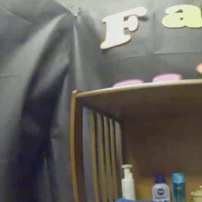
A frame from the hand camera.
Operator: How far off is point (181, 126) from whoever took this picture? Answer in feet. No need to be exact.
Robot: Relative to the camera, point (181, 126) sits at a depth of 3 feet.
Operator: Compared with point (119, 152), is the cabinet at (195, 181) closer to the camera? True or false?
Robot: True
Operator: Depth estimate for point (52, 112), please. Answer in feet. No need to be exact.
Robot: The distance between the lens and point (52, 112) is 4 feet.
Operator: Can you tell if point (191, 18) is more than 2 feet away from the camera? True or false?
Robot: True
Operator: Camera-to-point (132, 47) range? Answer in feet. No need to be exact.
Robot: The estimated depth of point (132, 47) from the camera is 5 feet.
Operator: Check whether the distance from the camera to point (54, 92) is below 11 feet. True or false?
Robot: True
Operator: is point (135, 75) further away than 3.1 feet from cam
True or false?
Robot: True
